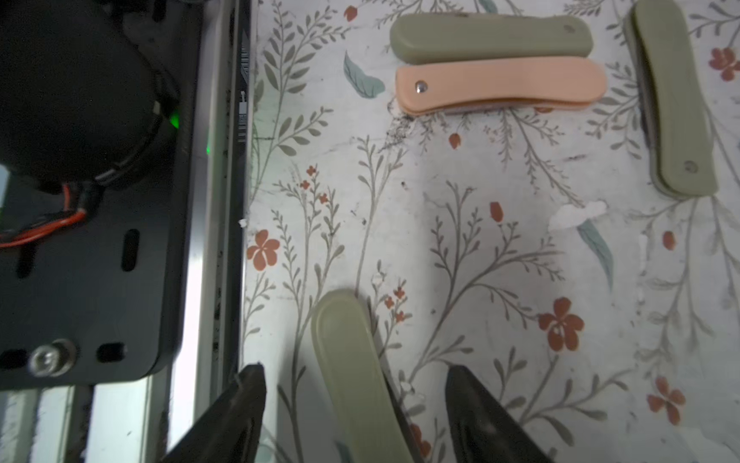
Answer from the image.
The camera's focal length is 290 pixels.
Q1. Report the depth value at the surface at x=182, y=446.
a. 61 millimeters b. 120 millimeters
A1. a

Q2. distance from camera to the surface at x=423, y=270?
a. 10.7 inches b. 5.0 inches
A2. b

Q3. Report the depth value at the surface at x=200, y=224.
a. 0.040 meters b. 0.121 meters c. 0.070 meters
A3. b

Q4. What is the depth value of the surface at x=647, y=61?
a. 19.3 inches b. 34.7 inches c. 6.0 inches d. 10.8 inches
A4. c

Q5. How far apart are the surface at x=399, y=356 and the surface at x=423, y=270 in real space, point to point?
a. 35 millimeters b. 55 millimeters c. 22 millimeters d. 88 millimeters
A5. a

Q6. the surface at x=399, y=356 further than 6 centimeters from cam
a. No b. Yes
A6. b

